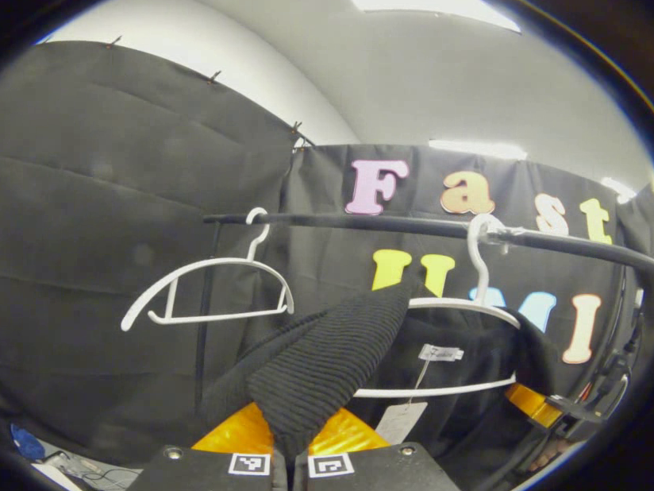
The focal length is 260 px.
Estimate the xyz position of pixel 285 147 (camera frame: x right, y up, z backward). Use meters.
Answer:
(-0.206, 0.605, -1.265)

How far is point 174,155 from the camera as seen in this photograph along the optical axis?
0.780 m

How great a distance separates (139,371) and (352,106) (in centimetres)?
284.2

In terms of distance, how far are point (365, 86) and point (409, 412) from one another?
8.415 feet

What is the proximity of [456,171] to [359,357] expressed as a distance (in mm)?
1128

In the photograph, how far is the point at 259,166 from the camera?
1.123 m

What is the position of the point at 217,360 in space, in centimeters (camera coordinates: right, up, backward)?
(-47.0, -57.7, -93.7)

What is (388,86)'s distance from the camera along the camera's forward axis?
1881 mm

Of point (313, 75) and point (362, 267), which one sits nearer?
point (362, 267)

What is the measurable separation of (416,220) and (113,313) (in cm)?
92.6

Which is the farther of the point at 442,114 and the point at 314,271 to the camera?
the point at 442,114

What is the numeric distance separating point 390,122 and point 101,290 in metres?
2.843

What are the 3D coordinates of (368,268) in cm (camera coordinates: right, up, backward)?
(17.2, -10.2, -102.2)

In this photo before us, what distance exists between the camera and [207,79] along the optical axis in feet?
2.780

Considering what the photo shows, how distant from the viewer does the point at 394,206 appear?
1.072 meters

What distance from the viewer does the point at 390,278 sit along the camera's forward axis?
0.976m

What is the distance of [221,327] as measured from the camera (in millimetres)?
963

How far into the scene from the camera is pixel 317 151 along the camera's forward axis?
1265 mm

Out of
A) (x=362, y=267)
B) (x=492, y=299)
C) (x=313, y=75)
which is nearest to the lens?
(x=492, y=299)

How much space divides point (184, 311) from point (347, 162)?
1.065m

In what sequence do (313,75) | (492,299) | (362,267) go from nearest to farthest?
(492,299)
(362,267)
(313,75)

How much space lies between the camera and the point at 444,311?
216 millimetres
